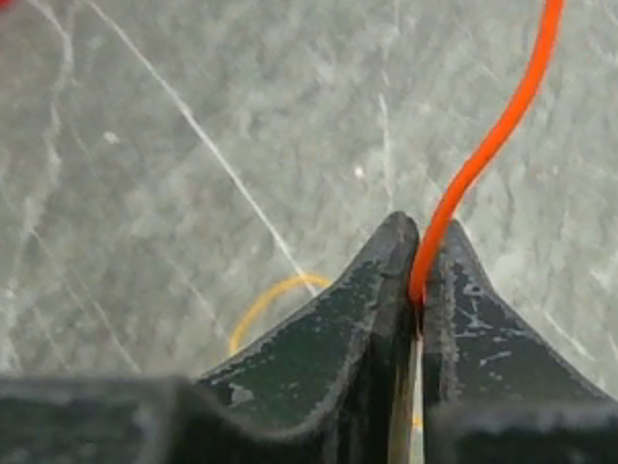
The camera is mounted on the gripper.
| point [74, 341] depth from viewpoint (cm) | 35.6 |
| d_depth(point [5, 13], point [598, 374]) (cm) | 6.3 |
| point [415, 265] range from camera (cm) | 12.0 |
